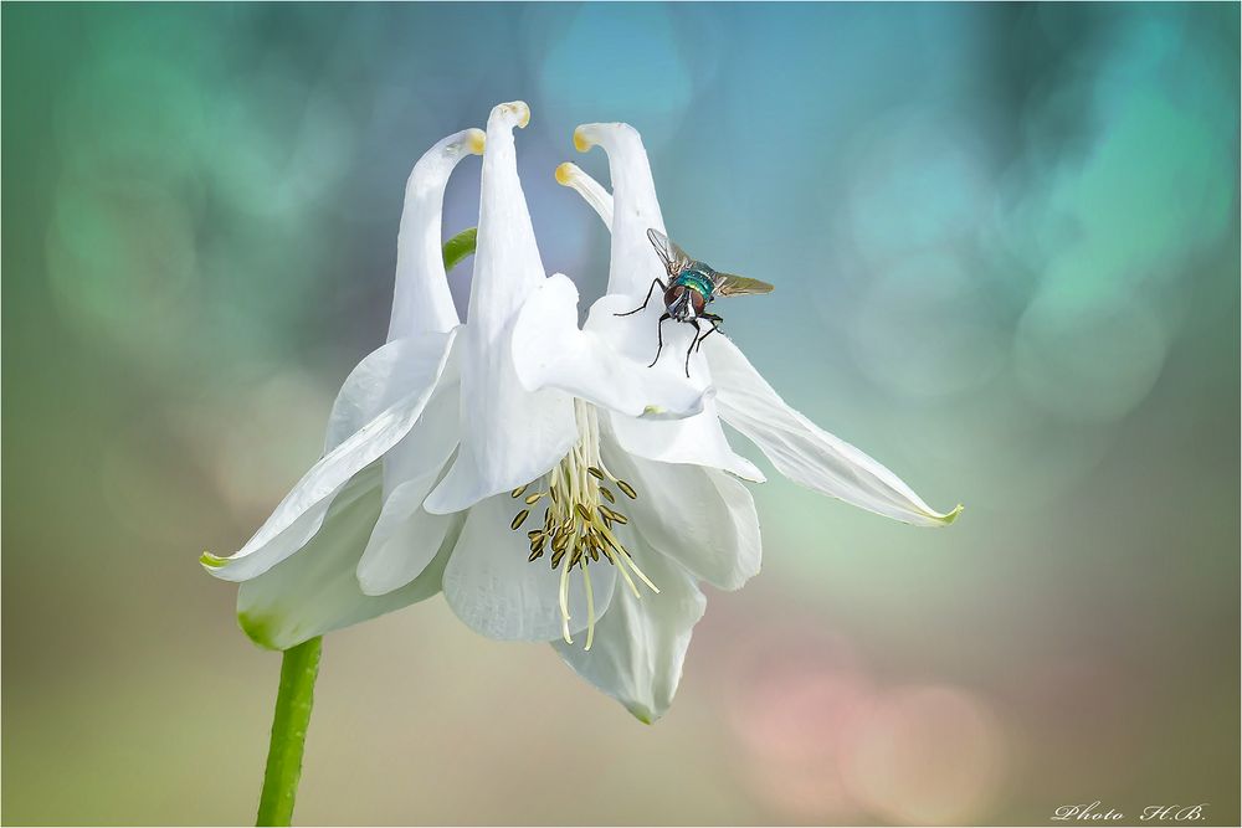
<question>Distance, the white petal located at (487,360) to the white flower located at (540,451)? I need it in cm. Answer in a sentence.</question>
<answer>The 3D distance between the white petal located at (487,360) and the white flower located at (540,451) comes to 0.8 cm.</answer>
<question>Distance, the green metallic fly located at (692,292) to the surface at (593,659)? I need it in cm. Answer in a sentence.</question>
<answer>The 3D distance between the green metallic fly located at (692,292) and the surface at (593,659) comes to 4.0 cm.</answer>
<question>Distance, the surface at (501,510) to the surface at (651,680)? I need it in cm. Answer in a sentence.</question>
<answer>The 3D distance between the surface at (501,510) and the surface at (651,680) comes to 2.2 cm.</answer>
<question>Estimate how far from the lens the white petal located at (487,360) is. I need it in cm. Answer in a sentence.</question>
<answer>In camera coordinates, the white petal located at (487,360) has a depth of 13.8 cm.</answer>
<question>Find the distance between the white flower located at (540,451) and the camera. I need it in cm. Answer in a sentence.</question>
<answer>Along the camera's viewing axis, the white flower located at (540,451) is 13.7 cm out.</answer>
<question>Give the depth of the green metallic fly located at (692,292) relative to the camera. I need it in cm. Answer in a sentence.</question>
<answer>Seen from the camera, the green metallic fly located at (692,292) lies at a depth of 14.2 cm.</answer>
